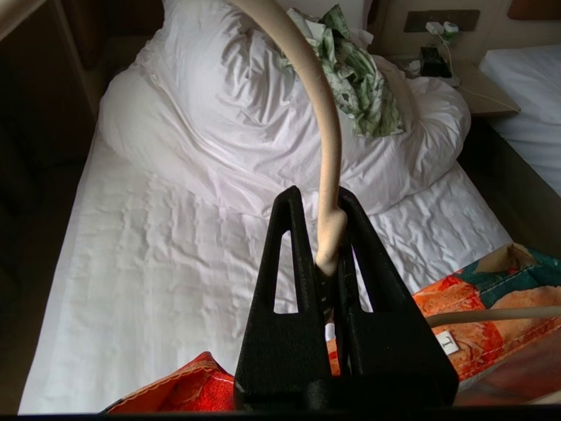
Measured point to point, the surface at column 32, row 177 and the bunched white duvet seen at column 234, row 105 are one hundred forty-four centimetres apart.
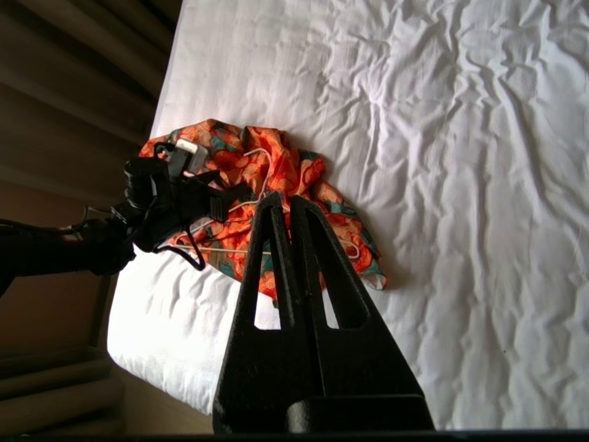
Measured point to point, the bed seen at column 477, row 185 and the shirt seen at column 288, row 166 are thirty-three centimetres apart.
